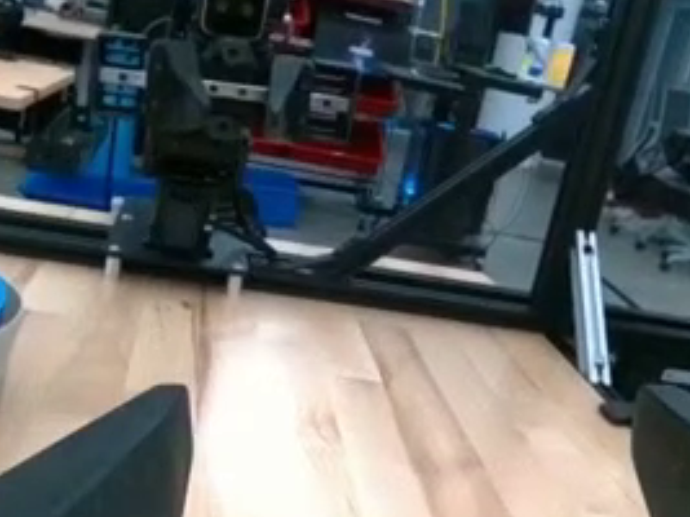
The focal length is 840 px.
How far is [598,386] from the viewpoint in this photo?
28.54 inches

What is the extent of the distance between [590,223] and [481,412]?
253mm

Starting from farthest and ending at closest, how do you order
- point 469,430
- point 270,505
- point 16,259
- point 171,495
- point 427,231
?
1. point 427,231
2. point 16,259
3. point 469,430
4. point 270,505
5. point 171,495

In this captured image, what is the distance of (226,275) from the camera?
0.751m

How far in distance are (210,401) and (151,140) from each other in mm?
268

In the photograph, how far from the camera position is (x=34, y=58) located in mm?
2748

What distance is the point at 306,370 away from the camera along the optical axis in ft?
2.041

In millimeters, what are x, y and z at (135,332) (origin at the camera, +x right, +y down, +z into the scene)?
(-156, 55, 623)

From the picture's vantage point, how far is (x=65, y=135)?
242.0 cm

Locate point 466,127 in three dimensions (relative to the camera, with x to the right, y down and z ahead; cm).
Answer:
(62.1, -66.5, 431.6)

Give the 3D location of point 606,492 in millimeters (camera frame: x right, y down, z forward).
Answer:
(170, 153, 539)

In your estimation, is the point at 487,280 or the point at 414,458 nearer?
the point at 414,458

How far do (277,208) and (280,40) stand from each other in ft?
11.388

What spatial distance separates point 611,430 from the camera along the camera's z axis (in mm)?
641

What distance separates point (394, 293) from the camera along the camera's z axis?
800 millimetres

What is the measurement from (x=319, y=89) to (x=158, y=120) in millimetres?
153

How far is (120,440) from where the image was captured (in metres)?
0.086

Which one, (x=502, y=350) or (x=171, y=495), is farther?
(x=502, y=350)

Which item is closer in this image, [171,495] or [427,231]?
[171,495]

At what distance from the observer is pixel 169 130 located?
70.4 cm

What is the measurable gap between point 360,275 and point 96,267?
24.8 centimetres

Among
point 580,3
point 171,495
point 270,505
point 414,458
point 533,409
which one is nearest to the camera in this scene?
point 171,495

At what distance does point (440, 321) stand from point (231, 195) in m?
0.230
